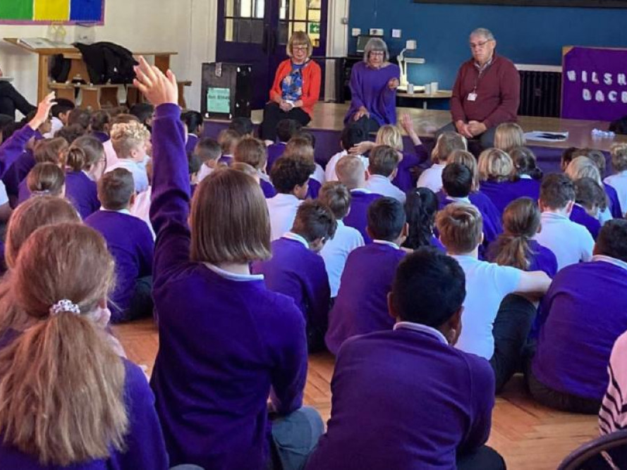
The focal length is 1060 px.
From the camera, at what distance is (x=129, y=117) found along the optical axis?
674 centimetres

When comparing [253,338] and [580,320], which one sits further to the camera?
[580,320]

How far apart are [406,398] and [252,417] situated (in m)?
0.51

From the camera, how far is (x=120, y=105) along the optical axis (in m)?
10.9

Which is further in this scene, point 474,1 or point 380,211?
point 474,1

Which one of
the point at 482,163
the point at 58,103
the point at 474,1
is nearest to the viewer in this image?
the point at 482,163

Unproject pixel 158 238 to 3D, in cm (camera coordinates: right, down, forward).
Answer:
(-40, 1, 272)

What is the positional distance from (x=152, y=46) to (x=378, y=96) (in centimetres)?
458

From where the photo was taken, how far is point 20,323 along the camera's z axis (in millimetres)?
1849

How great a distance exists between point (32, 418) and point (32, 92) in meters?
10.2

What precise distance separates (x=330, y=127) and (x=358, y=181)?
353 centimetres

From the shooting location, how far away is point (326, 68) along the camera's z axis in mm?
12422

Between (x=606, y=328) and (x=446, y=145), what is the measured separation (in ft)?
8.75

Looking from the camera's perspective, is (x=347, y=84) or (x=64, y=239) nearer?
(x=64, y=239)

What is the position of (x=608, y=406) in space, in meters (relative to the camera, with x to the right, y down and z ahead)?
(0.73, 0.42, 2.61)

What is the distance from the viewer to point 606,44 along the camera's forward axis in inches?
451

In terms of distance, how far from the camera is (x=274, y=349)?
253 centimetres

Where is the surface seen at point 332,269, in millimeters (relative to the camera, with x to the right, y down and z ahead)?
(82, 149, 4567)

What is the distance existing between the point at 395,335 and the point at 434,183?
3816 millimetres

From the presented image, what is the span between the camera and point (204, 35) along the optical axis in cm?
1263

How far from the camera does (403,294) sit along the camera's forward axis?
2.39 metres

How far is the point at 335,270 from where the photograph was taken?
458cm

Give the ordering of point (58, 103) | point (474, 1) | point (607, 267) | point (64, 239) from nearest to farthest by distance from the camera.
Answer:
point (64, 239) < point (607, 267) < point (58, 103) < point (474, 1)
